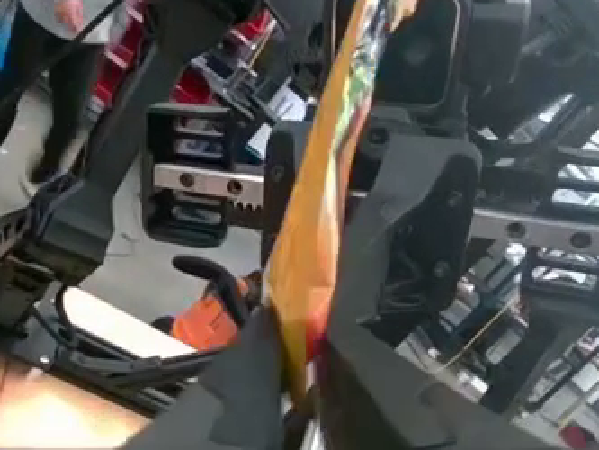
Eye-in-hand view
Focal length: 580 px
Prompt: Find the distance between the orange sachet at (299, 332) and the camera. I need it in centimetres. Tell me briefly.
Response: It's roughly 9.4 centimeters from the lens.

Prompt: How far does the camera sit from the point at (130, 328), in centimetres? Tell me briefly.
Response: Approximately 74.7 centimeters.

Prompt: Tell me if the point at (173, 281) is beyond 200 centimeters from the camera.
Response: Yes.

Prompt: The point at (448, 125): less than 10 centimeters from camera?
Response: No.

Prompt: Measure how much further back the point at (283, 153) is relative to the point at (351, 301). I need it in centimetres. Tell me briefly.
Response: About 4.2 centimeters further away.

Prompt: Determine whether the point at (184, 148) is positioned at a distance of less than 10 centimeters from the camera.
Response: No.

Prompt: What's the range from the camera to the point at (389, 368), in centimetres? Tell me briefly.
Response: Around 7.9 centimeters.

